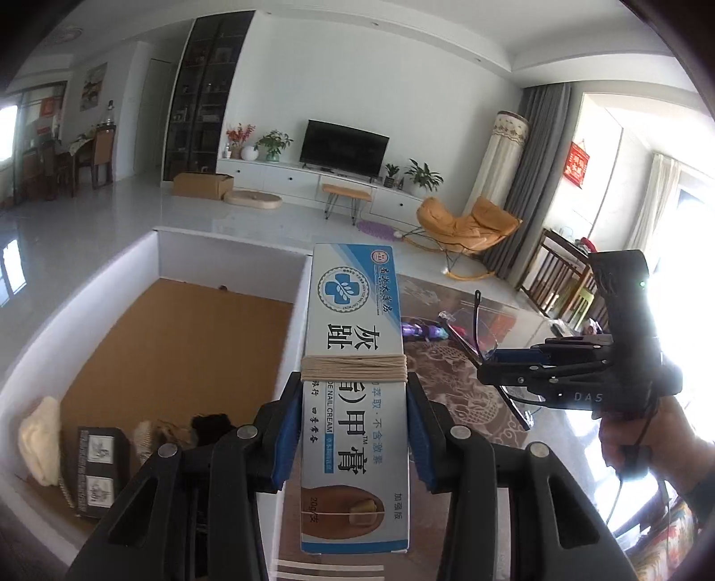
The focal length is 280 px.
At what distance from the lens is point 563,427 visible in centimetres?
36.9

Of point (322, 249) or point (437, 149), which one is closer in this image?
point (322, 249)

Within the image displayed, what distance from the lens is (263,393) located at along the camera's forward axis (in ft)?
1.042

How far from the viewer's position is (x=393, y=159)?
8.781 ft

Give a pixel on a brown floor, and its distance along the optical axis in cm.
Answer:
[179,339], 34.0 cm

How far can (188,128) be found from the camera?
7.525ft

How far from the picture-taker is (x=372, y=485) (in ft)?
0.289

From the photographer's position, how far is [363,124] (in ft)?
8.133

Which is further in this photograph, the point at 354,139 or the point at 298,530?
the point at 354,139

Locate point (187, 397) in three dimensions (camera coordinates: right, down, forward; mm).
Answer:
(-194, 104, 274)

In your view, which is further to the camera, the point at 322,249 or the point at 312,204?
the point at 312,204

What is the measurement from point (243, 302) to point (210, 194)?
2.597 meters

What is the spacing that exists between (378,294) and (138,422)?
0.299 metres

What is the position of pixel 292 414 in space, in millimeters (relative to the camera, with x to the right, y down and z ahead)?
(-21, 38, 95)

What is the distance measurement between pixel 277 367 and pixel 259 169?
2.888 m

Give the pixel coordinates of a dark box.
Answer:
(96, 465)

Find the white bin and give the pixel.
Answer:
(298,313)

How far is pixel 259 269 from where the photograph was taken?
0.447 meters

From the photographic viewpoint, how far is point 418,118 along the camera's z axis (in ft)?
7.918

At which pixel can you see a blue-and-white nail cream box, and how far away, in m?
(355, 322), 0.123 m

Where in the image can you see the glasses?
(477, 331)

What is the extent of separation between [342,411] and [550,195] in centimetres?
286.4
